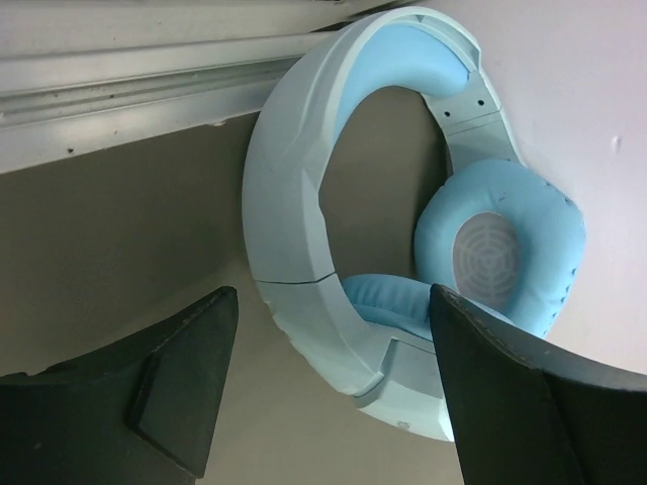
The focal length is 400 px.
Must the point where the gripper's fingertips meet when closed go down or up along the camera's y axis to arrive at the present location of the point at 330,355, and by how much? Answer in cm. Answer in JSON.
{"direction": "down", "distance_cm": 2.2}

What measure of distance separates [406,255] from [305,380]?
0.336ft

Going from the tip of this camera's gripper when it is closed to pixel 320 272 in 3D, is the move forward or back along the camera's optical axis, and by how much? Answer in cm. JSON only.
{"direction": "back", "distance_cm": 2.4}

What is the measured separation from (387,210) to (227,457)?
0.495 feet

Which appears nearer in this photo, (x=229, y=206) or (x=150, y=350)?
(x=150, y=350)

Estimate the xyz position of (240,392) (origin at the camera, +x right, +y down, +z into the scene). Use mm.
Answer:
(-39, 66, 173)

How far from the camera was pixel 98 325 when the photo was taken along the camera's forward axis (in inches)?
4.99

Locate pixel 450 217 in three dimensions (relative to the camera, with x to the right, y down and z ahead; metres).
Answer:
(0.074, -0.015, 0.239)

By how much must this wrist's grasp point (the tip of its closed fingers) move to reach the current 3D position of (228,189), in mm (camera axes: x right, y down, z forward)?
(-40, -40, 5)

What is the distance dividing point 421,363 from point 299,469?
11.3cm

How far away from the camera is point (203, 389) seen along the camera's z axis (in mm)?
111

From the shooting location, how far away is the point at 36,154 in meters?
0.111

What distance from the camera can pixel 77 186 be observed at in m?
0.117

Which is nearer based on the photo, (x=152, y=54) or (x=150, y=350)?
(x=150, y=350)

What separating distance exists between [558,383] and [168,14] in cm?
18.6

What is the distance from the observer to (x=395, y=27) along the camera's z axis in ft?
0.549

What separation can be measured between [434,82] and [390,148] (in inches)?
1.62

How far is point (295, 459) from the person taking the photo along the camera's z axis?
0.206 meters

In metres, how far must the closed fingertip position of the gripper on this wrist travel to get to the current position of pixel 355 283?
0.019

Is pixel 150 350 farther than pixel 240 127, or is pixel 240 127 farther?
pixel 240 127

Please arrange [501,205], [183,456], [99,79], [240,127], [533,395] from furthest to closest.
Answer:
1. [501,205]
2. [240,127]
3. [99,79]
4. [183,456]
5. [533,395]

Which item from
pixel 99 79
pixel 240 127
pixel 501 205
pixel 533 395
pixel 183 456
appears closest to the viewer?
pixel 533 395

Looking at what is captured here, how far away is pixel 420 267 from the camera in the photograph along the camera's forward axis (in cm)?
25.5

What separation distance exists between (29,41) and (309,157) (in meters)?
0.103

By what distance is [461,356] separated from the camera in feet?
0.355

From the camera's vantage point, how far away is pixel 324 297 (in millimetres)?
128

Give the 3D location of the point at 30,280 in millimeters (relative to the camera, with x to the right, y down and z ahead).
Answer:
(-85, 11, 112)
